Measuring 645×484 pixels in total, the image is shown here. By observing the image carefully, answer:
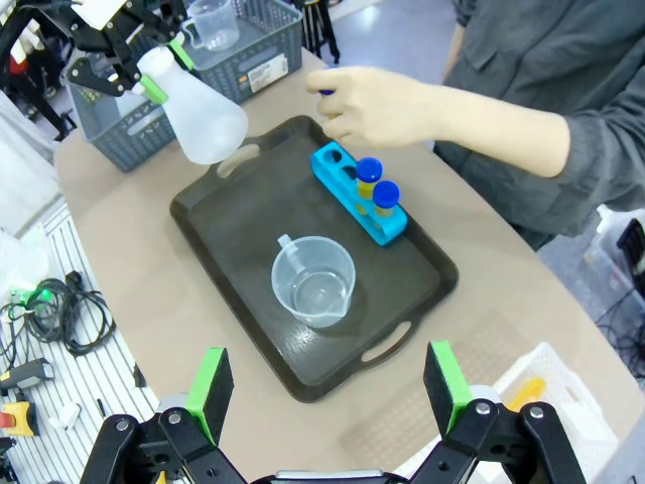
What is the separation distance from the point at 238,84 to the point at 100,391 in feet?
2.193

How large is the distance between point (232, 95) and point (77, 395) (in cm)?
69.8

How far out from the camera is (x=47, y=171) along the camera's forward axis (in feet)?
5.231

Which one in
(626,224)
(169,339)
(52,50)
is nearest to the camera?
(169,339)

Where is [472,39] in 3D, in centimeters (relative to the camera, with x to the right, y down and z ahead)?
(23.4, -32.8, 47.7)

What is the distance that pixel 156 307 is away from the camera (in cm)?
53.4

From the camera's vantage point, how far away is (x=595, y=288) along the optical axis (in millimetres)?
1323

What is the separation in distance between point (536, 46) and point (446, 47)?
6.255 ft

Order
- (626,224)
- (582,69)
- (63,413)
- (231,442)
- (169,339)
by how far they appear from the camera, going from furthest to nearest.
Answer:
(626,224) → (63,413) → (169,339) → (231,442) → (582,69)

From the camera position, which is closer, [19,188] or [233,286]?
[233,286]

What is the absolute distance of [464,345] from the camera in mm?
480

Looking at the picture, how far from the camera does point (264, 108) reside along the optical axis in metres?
0.659

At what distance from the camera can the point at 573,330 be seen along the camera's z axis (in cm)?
46.8

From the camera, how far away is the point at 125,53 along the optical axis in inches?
9.72

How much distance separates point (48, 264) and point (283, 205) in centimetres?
63.5

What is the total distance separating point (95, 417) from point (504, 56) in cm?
97.5

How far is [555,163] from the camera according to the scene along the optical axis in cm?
33.0

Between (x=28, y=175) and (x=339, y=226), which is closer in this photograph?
(x=339, y=226)

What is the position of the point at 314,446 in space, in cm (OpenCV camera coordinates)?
(-1.2, 26.7, 44.7)

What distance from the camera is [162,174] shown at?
0.623 m

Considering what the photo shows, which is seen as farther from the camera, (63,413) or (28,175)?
(28,175)

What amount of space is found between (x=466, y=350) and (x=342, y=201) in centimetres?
28.7

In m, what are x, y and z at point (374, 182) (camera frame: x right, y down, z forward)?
(0.065, -0.085, 0.459)
